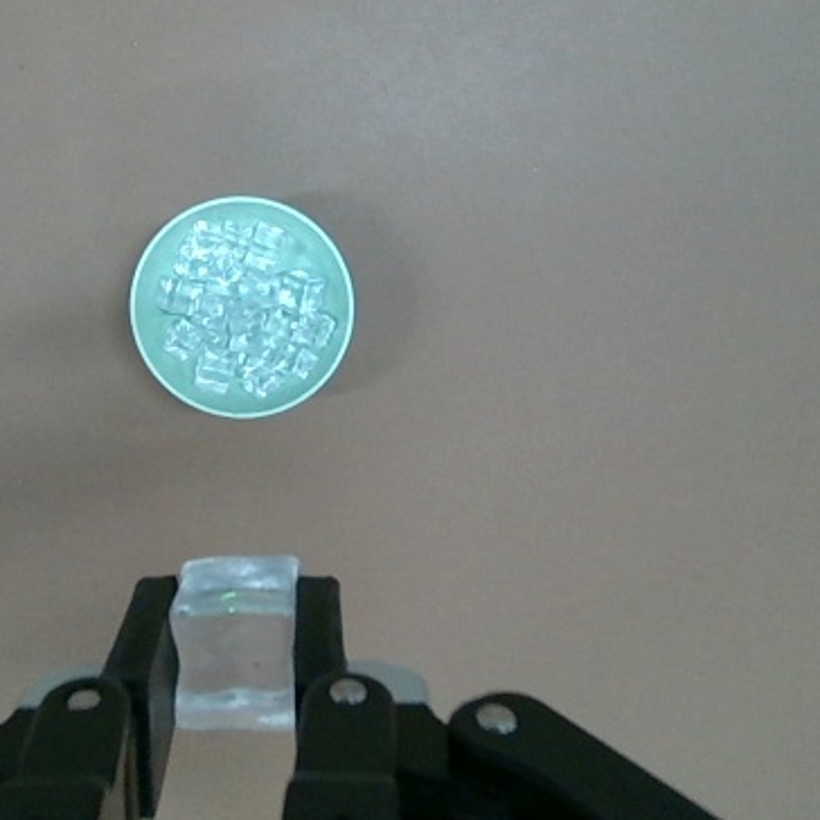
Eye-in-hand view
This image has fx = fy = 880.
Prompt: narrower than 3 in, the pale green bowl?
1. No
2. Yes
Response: 1

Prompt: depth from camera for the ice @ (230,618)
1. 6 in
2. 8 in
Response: 1

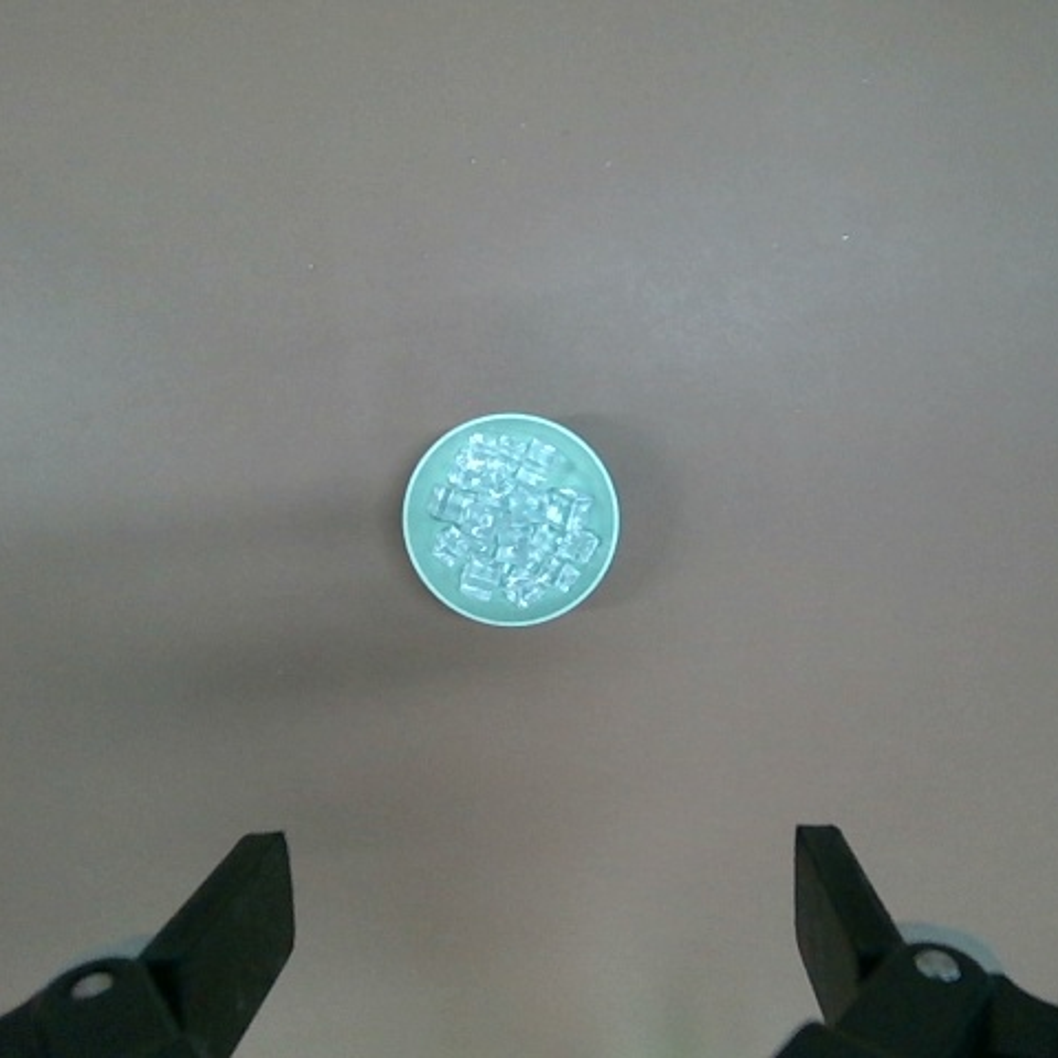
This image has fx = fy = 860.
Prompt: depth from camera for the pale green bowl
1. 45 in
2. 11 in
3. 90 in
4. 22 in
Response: 4

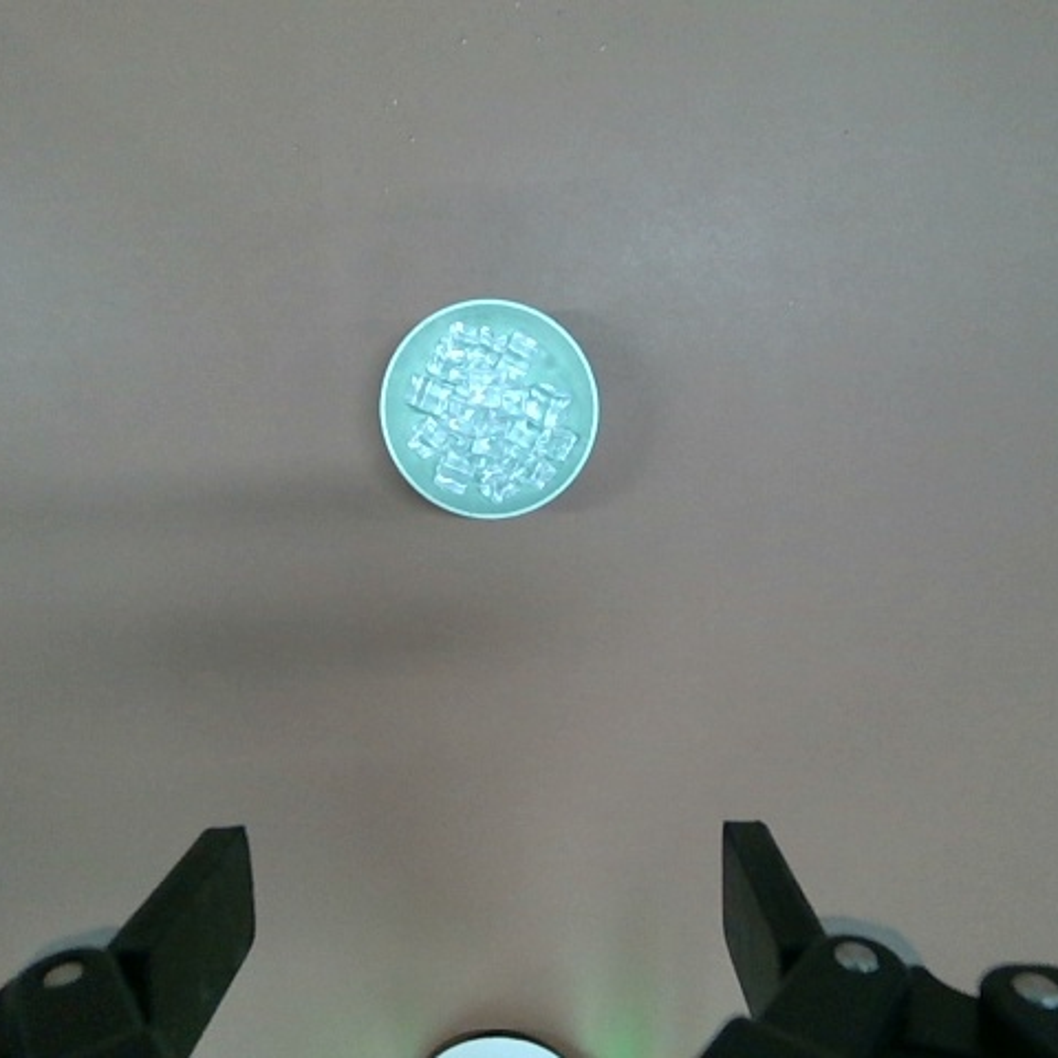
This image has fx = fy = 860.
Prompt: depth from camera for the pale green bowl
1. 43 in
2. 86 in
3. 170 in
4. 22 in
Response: 4

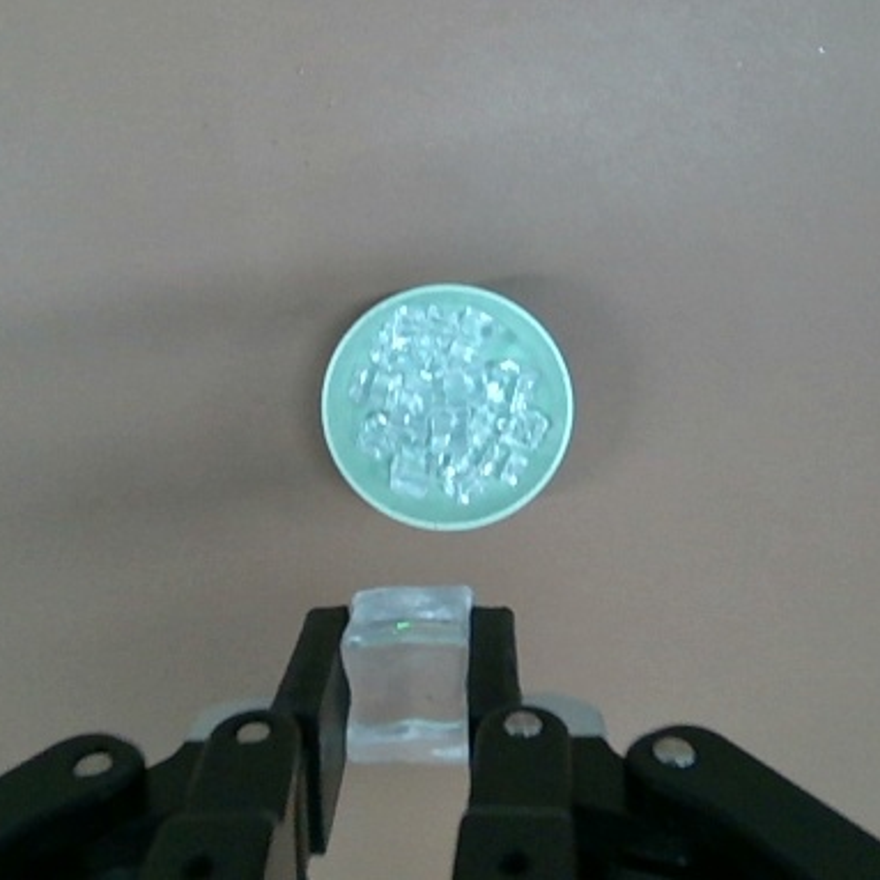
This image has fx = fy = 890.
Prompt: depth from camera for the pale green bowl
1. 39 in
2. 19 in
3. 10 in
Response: 2

